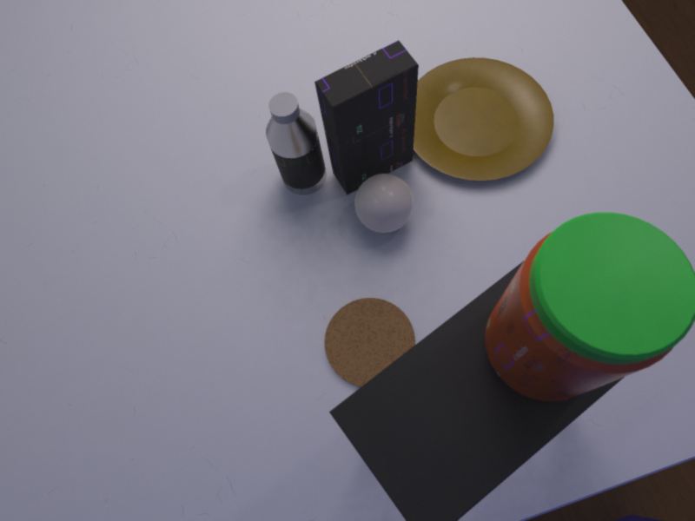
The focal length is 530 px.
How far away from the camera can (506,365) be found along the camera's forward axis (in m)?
0.331

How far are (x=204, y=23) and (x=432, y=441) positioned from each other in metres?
0.681

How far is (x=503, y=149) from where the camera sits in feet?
2.116

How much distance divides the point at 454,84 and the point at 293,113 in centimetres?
26.2

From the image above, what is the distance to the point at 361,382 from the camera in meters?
0.555

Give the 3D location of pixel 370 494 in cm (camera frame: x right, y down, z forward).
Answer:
(2.3, 23.1, 51.8)

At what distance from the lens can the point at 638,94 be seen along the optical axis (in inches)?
26.15

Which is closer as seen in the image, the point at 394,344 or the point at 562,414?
the point at 562,414

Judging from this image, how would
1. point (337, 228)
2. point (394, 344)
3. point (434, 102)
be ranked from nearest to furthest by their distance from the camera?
point (394, 344)
point (337, 228)
point (434, 102)

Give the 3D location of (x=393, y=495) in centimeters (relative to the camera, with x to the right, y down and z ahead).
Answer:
(3.0, 15.4, 34.4)

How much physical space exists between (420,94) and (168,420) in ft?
1.616

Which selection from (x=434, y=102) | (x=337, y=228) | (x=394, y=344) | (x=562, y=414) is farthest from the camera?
(x=434, y=102)

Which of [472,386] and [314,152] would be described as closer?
[472,386]

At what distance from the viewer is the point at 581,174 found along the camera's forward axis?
629 millimetres

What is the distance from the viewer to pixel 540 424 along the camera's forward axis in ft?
1.159

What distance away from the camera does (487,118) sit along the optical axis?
664 mm

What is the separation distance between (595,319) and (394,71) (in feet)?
1.102

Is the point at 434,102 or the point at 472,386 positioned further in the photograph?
the point at 434,102

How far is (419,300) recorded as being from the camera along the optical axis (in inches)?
23.13

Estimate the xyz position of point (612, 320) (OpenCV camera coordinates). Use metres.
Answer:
(0.121, 0.028, 0.240)

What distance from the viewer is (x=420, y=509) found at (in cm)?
34.0

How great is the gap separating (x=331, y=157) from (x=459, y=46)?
26.2 centimetres

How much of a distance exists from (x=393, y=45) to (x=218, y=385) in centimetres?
39.5
